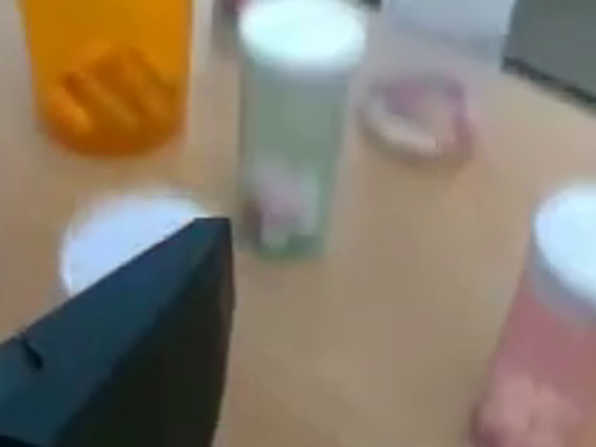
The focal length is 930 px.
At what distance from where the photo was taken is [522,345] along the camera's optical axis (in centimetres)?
17.3

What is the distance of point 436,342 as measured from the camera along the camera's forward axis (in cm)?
21.6

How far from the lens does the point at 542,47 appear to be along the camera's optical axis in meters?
1.792

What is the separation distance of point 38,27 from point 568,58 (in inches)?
66.14

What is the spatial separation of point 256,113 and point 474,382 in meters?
0.076

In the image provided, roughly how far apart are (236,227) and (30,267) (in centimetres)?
4.8

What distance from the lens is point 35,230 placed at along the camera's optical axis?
227mm

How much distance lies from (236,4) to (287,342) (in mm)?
114

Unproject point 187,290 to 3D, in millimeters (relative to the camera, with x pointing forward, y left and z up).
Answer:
(88, 10, -6)

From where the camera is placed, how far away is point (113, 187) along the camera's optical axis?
239 mm

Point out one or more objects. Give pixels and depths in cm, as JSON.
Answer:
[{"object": "orange bottle", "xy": [110, 30], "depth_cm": 21.6}, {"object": "medicine bottles", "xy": [308, 116], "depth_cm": 19.3}]

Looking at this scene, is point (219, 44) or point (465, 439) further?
point (219, 44)

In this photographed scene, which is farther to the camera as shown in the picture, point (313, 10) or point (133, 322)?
point (313, 10)

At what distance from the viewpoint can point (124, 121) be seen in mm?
240

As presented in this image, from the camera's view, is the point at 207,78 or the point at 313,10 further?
the point at 207,78

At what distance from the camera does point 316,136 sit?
199 mm

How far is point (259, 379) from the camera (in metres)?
0.206

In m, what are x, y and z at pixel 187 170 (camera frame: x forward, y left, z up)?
(0.244, 0.028, 0.014)
